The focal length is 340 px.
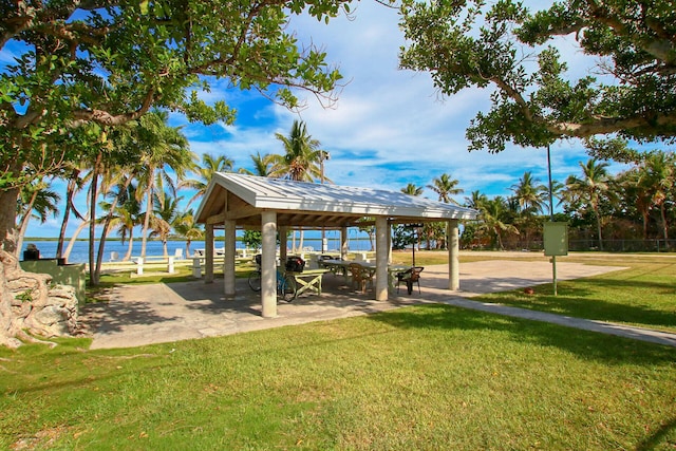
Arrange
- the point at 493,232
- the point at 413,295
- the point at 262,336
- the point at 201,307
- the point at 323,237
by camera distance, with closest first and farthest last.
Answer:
the point at 262,336 < the point at 201,307 < the point at 413,295 < the point at 323,237 < the point at 493,232

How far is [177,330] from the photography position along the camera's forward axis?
6.76 m

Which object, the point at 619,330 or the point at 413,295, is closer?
the point at 619,330

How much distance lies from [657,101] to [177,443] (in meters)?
9.99

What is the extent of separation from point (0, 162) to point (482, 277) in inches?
621

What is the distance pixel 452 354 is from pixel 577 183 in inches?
1583

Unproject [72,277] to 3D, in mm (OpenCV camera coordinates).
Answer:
(-6611, 1288, 8562)

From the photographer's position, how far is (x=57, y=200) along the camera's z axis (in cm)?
1376

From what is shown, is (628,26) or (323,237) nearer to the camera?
(628,26)

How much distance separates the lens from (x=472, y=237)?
1774 inches

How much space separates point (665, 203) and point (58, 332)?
45.2 meters

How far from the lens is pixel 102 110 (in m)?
5.50

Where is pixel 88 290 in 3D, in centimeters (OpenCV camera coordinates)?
(-885, 232, 1219)

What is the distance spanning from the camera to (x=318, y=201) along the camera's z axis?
27.1 ft

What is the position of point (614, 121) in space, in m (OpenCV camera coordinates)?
(5.70, -2.14, 7.10)

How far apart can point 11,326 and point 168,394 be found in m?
3.28

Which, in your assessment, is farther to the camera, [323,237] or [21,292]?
[323,237]

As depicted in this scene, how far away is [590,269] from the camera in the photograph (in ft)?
58.2

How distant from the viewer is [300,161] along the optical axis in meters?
25.4

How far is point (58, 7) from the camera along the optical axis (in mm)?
5578

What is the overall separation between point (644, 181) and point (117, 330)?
41.1 m

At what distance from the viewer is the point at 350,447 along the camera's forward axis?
9.41ft

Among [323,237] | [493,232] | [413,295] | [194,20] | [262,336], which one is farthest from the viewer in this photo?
[493,232]
